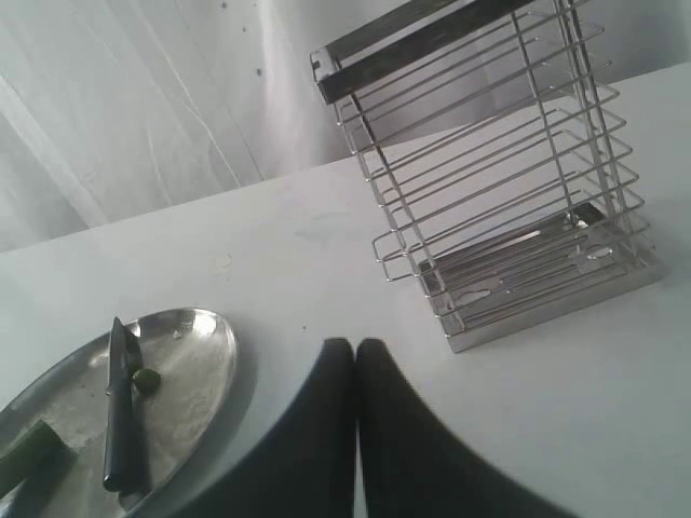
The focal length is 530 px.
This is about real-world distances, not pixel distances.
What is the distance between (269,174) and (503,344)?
0.65 meters

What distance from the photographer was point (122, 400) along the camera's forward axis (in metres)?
0.46

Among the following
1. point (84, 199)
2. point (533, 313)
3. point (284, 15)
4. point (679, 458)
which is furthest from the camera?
point (84, 199)

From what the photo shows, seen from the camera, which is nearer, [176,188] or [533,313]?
[533,313]

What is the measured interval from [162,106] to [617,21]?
2.314 ft

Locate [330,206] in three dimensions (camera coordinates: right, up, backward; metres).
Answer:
(-0.018, 0.038, -0.701)

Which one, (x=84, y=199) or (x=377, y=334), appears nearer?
(x=377, y=334)

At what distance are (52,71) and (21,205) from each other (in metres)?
0.33

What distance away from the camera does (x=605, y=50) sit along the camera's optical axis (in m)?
0.73

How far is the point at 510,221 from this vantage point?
51.0 centimetres

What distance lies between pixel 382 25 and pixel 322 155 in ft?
1.77

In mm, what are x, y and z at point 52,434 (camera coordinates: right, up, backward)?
(-248, -169, -456)

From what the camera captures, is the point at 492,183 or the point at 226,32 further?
the point at 226,32

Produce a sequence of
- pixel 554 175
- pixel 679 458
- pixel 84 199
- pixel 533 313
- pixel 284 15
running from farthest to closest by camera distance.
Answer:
pixel 84 199
pixel 284 15
pixel 554 175
pixel 533 313
pixel 679 458

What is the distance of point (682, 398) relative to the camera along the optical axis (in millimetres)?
304

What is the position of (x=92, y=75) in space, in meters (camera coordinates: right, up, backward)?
(-0.424, 0.270, -0.903)

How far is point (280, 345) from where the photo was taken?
0.48 metres

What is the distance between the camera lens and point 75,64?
2.940 feet

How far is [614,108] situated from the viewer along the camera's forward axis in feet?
2.11

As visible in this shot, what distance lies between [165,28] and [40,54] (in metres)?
0.23

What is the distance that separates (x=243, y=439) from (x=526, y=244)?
0.28 metres

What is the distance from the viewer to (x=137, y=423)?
1.480ft

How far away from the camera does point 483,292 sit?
1.438 feet
